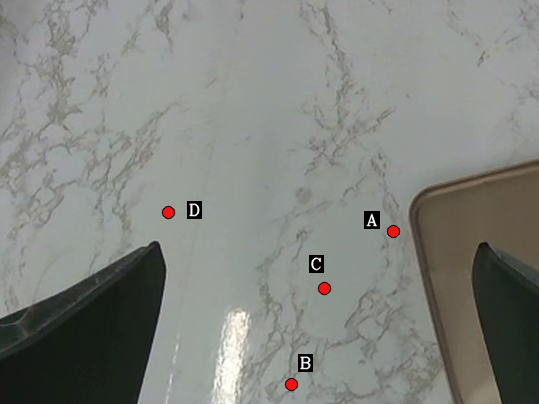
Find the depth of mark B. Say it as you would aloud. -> Three hundred eighty-nine millimetres
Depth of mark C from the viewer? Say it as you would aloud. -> Four hundred millimetres
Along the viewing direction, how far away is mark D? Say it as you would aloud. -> Four hundred forty-eight millimetres
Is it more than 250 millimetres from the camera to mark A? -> Yes
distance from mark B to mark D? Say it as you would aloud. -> One hundred sixty-three millimetres
